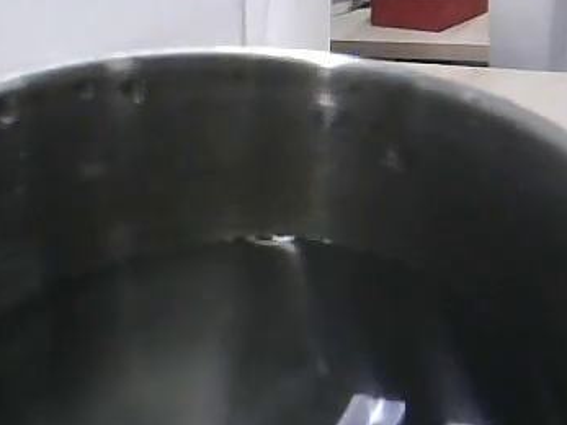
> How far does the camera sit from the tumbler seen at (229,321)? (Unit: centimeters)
13.8 cm.
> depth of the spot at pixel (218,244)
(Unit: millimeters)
140 mm.
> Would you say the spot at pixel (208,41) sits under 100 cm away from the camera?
Yes.
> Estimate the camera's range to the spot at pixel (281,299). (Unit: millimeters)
138 mm.
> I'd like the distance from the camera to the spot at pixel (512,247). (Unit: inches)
4.5 in.
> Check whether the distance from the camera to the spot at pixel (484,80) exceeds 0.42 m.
Yes.
